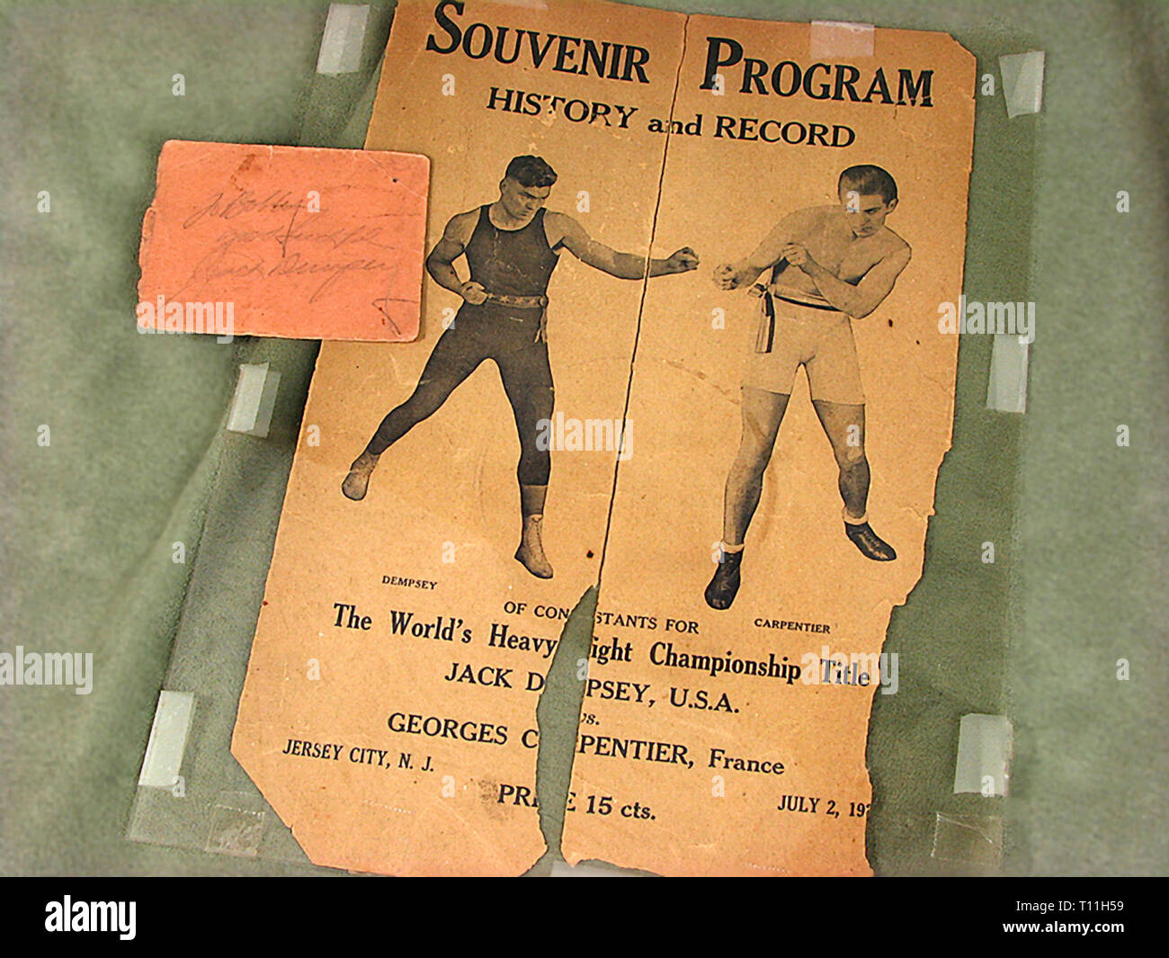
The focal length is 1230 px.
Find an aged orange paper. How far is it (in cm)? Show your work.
Position in the image: (786, 432)
Edge pixels: (704, 871), (850, 40)
Span in the image = √((850 - 704)² + (871 - 40)²) = 844 px
Physical span ≈ 30.6 cm
Distance = focal length × physical span / span in the image = 1230 × 30.6 / 844 = 44.6 cm
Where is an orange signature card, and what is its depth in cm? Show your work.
Position in the image: (283, 244)
Edge pixels: (140, 246), (423, 241)
Span in the image = √((423 - 140)² + (246 - 241)²) = 283 px
Physical span ≈ 10.4 cm
Distance = focal length × physical span / span in the image = 1230 × 10.4 / 283 = 45.2 cm
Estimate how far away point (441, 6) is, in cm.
46.3
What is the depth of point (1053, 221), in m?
0.458
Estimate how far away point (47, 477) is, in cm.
45.5
